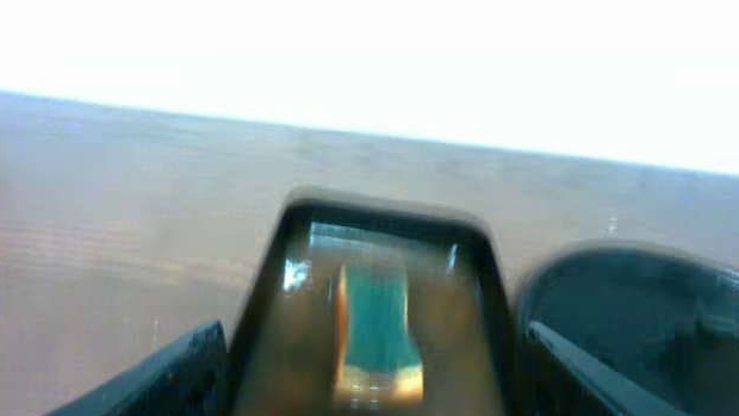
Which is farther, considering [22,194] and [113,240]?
[22,194]

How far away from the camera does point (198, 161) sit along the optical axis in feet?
1.461

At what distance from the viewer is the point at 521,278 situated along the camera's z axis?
365 mm

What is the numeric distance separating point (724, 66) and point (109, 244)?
32.67 inches

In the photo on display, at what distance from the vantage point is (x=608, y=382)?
65 millimetres

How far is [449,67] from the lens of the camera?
54.8 centimetres

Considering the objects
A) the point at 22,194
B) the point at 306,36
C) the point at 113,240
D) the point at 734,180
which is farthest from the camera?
the point at 734,180

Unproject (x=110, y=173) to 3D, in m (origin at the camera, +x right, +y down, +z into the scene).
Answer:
(-0.270, -0.036, 0.402)

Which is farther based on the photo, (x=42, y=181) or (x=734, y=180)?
(x=734, y=180)

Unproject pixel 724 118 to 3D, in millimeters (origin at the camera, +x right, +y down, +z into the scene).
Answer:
(582, -147, 623)

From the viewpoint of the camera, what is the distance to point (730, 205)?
0.565m

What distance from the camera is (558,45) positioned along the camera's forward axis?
544mm

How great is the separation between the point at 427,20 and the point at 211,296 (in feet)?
1.403

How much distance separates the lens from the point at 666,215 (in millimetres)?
511

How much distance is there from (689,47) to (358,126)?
1.639 ft

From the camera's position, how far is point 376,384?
0.234m

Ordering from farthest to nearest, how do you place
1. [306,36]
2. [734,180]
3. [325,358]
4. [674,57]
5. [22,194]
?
[734,180]
[674,57]
[306,36]
[22,194]
[325,358]

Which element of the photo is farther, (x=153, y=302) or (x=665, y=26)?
(x=665, y=26)

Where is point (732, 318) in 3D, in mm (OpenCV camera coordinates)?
(341, 104, 358)

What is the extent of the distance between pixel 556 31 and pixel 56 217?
62.3cm

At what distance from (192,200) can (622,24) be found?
1.994 ft

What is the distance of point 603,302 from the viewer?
350 mm

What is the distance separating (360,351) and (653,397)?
0.198 metres
